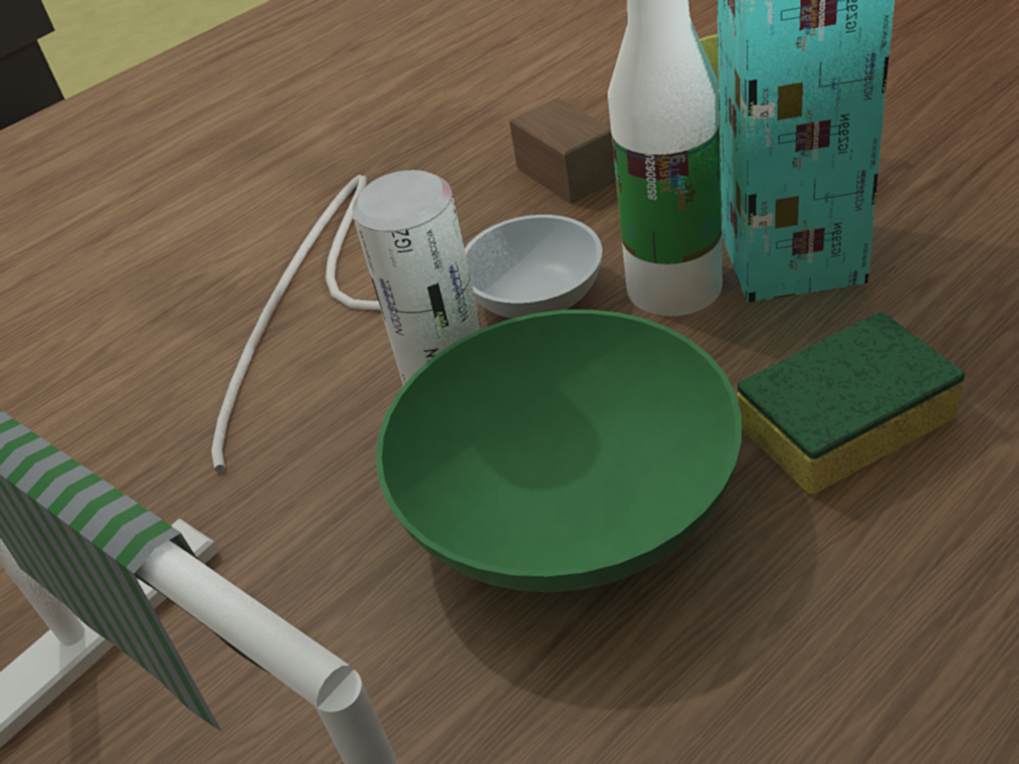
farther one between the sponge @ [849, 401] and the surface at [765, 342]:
The surface at [765, 342]
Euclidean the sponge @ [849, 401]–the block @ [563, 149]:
0.294 m
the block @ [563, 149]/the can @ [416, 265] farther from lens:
The block
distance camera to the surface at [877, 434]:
0.544 m
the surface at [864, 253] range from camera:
0.646 m
